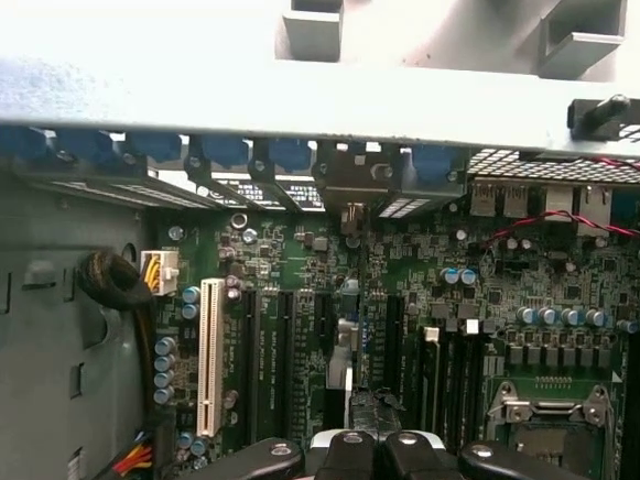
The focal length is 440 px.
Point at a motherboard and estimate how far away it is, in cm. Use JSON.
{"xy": [498, 340], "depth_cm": 25.1}
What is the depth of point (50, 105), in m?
0.094
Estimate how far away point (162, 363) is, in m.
0.240
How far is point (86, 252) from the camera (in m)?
0.190
